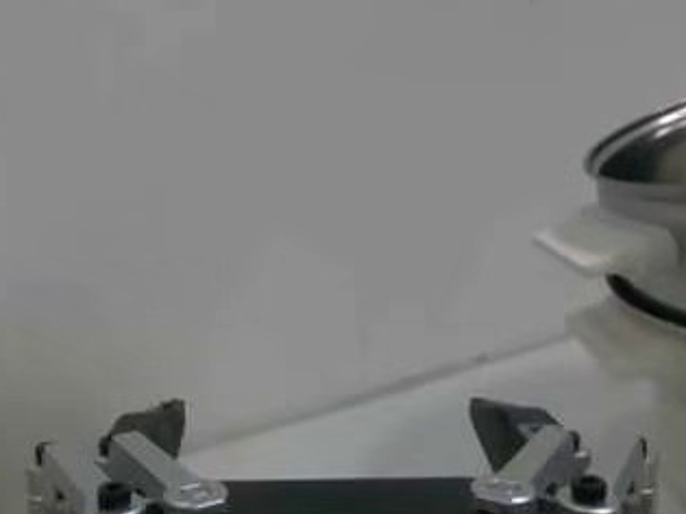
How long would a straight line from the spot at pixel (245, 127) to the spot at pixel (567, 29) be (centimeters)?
30.3
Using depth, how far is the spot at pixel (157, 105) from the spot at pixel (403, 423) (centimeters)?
36.3
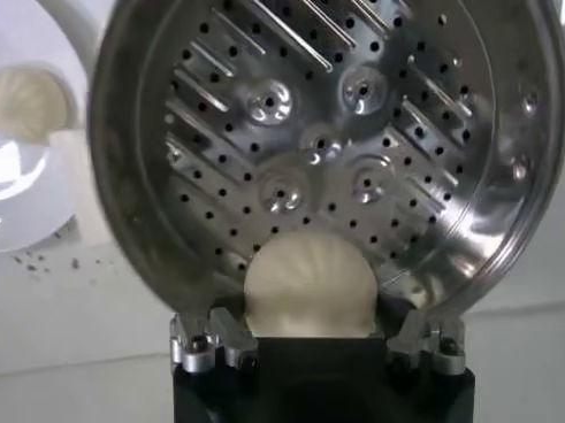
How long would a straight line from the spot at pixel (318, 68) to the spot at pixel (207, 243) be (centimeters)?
16.8
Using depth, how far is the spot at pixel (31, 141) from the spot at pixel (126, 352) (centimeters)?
30.3
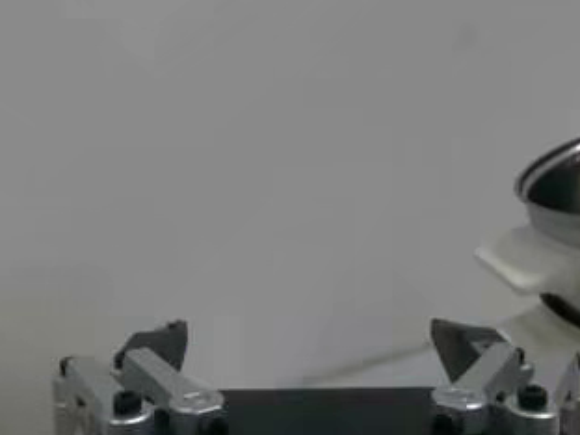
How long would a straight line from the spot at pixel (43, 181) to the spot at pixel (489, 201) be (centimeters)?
47.8
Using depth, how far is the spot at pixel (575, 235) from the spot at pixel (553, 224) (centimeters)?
1.7
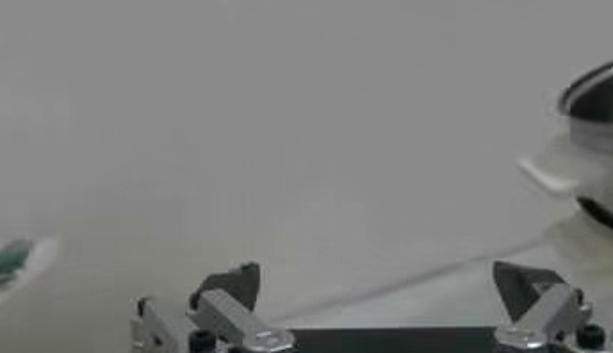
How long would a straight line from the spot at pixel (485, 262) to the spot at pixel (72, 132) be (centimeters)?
49.9
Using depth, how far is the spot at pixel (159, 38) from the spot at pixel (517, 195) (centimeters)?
45.0
